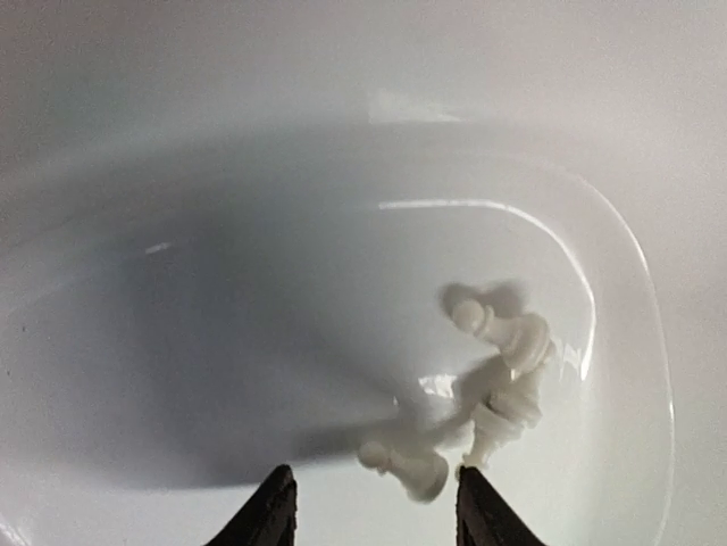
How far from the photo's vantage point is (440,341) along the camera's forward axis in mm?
95

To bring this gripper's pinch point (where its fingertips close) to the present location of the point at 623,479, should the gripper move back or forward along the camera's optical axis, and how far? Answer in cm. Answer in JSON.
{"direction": "forward", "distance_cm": 2.1}

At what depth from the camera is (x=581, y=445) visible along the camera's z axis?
11.7 centimetres

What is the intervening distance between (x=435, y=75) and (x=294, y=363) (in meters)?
0.077

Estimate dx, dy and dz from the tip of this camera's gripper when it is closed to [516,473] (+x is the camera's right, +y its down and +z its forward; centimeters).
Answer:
(4.7, 1.2, 2.1)

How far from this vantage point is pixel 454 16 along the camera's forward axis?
79 mm

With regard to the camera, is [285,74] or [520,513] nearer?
[285,74]

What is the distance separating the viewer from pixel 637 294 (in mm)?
97

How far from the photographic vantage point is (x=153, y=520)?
0.092 meters

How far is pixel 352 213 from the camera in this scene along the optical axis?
0.270 feet

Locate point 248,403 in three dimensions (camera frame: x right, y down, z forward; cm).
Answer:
(-3.1, 3.0, 8.9)

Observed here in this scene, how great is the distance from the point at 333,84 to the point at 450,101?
28mm

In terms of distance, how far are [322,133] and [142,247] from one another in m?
0.047

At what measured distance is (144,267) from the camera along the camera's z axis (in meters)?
0.076

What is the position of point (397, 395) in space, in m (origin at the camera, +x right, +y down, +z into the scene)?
(0.006, 0.029, 0.096)

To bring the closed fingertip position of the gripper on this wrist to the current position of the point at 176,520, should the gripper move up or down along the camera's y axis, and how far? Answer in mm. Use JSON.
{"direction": "down", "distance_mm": 21}

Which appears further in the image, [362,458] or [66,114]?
[362,458]

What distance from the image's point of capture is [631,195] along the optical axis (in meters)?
0.100

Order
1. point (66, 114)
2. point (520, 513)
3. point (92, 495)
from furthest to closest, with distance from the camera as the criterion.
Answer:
point (520, 513), point (92, 495), point (66, 114)

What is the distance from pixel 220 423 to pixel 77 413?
43 millimetres

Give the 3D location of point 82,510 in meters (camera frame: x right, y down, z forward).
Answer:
(-0.097, 0.075, 0.086)

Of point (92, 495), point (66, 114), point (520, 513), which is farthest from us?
point (520, 513)

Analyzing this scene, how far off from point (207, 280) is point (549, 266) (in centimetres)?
8.5

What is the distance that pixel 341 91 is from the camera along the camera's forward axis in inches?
3.08

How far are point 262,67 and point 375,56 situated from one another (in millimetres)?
26

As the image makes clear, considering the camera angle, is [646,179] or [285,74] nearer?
[285,74]

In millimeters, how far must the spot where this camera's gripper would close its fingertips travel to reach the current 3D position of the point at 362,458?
9
